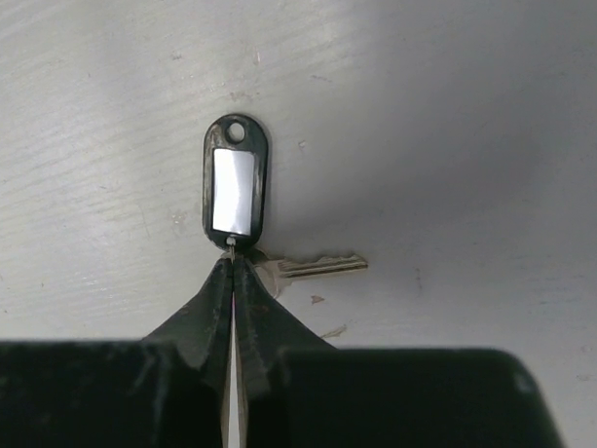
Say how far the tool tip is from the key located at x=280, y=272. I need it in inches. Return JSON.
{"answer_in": 0.7}

